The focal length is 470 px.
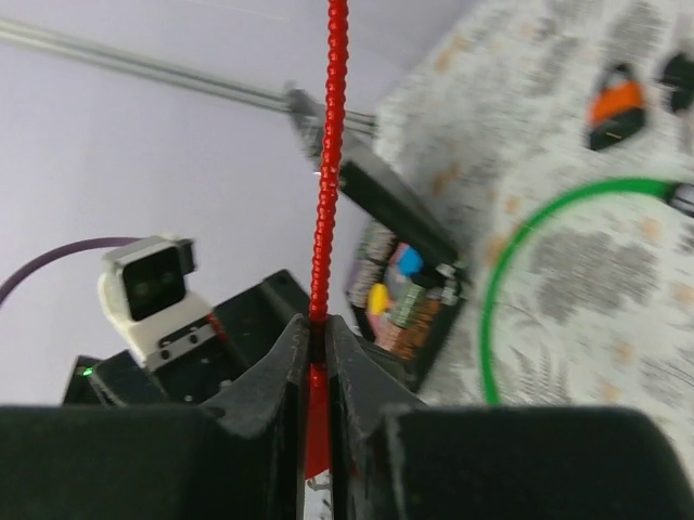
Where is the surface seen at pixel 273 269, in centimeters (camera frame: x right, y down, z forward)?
(-14.5, 1.8, 91.8)

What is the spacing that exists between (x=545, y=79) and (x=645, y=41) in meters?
0.113

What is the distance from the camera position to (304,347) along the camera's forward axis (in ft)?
0.366

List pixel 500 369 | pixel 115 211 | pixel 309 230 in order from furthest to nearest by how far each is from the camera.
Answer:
pixel 309 230 → pixel 115 211 → pixel 500 369

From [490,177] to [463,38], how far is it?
0.249m

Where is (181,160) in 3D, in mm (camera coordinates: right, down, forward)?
(-316, -190, 881)

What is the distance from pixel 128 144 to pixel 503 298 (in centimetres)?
71.4

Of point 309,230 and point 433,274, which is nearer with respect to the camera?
point 433,274

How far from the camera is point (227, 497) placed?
1.36 inches

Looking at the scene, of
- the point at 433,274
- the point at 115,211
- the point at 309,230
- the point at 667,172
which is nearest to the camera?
the point at 667,172

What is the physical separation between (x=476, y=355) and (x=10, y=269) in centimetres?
74.7

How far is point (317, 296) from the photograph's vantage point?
5.31 inches

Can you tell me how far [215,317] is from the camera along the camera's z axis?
0.964ft

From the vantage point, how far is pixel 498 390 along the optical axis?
48.8 centimetres

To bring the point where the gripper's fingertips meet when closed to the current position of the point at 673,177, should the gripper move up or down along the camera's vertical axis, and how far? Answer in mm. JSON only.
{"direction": "up", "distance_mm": 81}

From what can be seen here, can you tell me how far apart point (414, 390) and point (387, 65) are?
1.835 feet

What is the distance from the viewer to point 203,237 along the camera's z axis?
0.876 m

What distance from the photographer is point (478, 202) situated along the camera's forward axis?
57.8 cm

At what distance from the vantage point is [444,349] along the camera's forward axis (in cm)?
59.3

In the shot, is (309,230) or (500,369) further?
(309,230)

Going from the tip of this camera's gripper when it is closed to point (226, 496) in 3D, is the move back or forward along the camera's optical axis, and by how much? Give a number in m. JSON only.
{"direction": "back", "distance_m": 0.115}

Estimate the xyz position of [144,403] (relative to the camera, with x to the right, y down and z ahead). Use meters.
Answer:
(-0.102, 0.072, 0.229)

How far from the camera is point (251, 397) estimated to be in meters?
0.081

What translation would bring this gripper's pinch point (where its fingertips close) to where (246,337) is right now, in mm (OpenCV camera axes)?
(-55, 29, 146)

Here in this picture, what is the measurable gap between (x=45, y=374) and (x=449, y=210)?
697mm

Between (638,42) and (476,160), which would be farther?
(476,160)

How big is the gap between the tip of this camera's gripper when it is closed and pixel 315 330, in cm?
2.2
